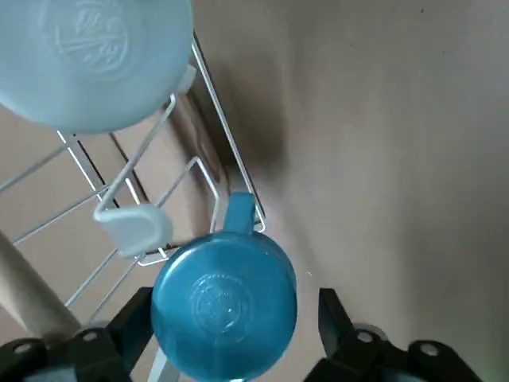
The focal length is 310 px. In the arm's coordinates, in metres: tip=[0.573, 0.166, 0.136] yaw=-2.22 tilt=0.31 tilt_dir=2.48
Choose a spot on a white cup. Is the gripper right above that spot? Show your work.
White cup: pixel (95, 58)
Where the gripper would land: (239, 295)
Offset right in the picture ≈ -0.036 m
Offset up in the picture ≈ 0.111 m
Picture right, in the arm's axes = (cos(yaw), sin(yaw)) = (cos(-2.22), sin(-2.22)) = (-0.605, -0.797)
Picture up, in the arm's axes = (-sin(yaw), cos(yaw)) = (0.797, -0.605)
Move = offset right · picture right + offset up · picture up = -0.036 · (-0.605, -0.797) + 0.111 · (0.797, -0.605) = (0.110, -0.038) m
New position = tip + move = (0.573, 0.166) + (0.110, -0.038) = (0.683, 0.128) m
Length of the move = √(0.110² + (-0.038)²) = 0.116 m
Lined up (within 0.02 m)? 0.116 ≥ 0.02, so no
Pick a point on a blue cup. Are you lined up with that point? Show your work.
Blue cup: pixel (224, 309)
Where the gripper would land: (239, 295)
Offset right in the picture ≈ -0.003 m
Offset up in the picture ≈ 0.018 m (measured parallel to the ground, though from here the point appears below the landing spot)
Picture right, in the arm's axes = (cos(yaw), sin(yaw)) = (cos(-2.22), sin(-2.22)) = (-0.605, -0.797)
Picture up, in the arm's axes = (-sin(yaw), cos(yaw)) = (0.797, -0.605)
Move = offset right · picture right + offset up · picture up = -0.003 · (-0.605, -0.797) + 0.018 · (0.797, -0.605) = (0.016, -0.008) m
New position = tip + move = (0.573, 0.166) + (0.016, -0.008) = (0.589, 0.158) m
Length of the move = √(0.016² + (-0.008)²) = 0.018 m
Lined up (within 0.02 m)? 0.018 < 0.02, so yes
